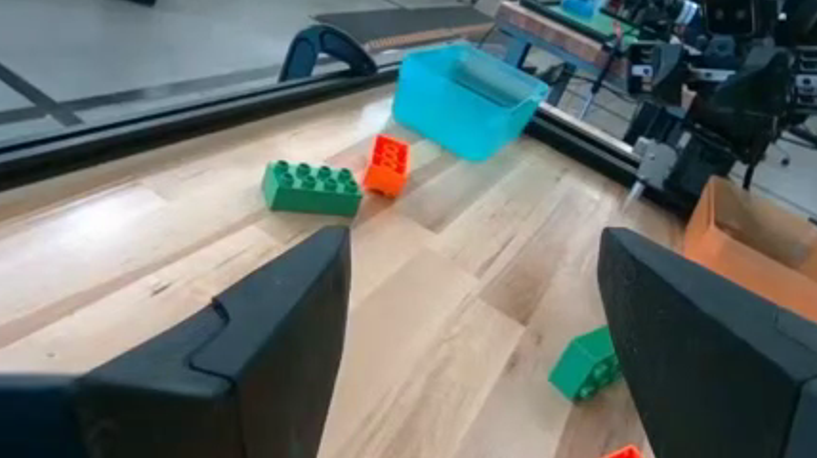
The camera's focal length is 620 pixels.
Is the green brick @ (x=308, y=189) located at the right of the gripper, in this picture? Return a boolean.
False
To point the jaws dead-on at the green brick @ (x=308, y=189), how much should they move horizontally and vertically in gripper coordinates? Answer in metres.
0.095 m to the left, then 0.116 m down
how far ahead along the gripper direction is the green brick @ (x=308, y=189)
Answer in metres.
~0.296 m
